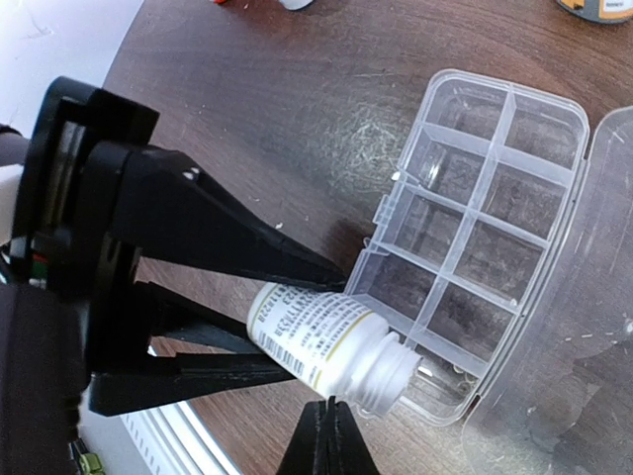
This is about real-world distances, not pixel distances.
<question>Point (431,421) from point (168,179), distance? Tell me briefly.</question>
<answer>I get 12.9 cm.</answer>
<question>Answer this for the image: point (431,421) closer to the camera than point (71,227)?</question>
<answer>no</answer>
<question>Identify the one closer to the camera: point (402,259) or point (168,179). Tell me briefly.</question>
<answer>Point (168,179).</answer>
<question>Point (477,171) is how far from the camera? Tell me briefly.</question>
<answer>Approximately 12.4 cm.</answer>
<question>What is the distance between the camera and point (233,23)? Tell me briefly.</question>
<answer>Close to 23.5 cm.</answer>
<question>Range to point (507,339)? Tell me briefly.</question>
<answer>Around 10.9 cm.</answer>
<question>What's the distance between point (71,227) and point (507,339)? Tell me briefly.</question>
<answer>Around 14.2 cm.</answer>
